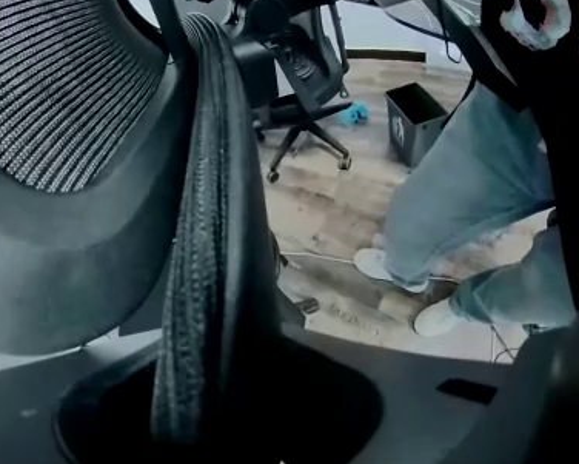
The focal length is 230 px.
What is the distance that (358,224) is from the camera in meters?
1.060

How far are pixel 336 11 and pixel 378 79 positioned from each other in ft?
2.772

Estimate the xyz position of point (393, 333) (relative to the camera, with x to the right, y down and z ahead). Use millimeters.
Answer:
(396, 372, 860)

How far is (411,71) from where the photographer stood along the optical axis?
143.2cm

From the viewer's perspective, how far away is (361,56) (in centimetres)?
161.8

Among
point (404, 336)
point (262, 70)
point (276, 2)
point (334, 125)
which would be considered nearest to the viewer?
point (276, 2)

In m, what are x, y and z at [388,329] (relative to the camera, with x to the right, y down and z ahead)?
(0.380, 0.356, 0.869)

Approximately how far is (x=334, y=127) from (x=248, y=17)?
1.334 metres

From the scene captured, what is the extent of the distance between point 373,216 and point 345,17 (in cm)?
156.2

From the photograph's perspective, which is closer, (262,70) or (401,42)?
(262,70)

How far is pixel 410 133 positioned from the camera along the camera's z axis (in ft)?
3.100

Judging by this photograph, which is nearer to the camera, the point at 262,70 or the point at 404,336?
the point at 262,70

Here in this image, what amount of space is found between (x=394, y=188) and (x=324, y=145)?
0.451 metres

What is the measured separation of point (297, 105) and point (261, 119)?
0.162 meters

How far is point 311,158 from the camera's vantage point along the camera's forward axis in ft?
4.176

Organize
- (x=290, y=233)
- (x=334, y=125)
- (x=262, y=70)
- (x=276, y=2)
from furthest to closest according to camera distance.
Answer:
(x=334, y=125)
(x=290, y=233)
(x=262, y=70)
(x=276, y=2)

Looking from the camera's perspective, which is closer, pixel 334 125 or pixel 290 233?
pixel 290 233

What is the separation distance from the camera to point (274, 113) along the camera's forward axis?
2.847 feet

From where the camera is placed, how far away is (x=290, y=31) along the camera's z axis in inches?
25.44

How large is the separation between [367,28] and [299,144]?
1168mm

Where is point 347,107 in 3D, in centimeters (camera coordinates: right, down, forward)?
(35.8, -68.8, 125.3)

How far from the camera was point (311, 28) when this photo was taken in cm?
63.5

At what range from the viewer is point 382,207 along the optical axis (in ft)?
3.518
